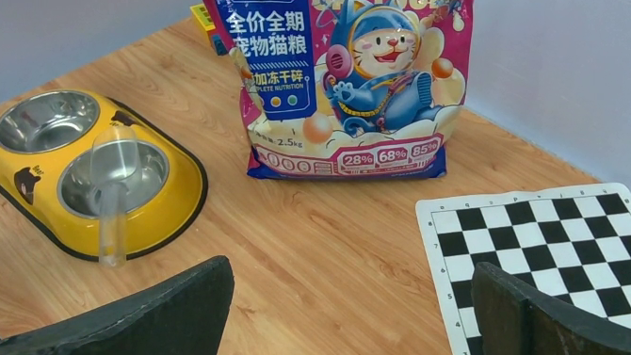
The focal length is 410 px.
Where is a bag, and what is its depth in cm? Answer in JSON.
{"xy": [349, 61], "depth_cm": 45.9}
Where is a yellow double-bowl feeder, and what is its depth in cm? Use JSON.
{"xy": [45, 131], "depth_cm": 59.1}
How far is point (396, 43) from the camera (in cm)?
44.5
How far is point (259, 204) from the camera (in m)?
0.580
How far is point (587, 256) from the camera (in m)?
0.549
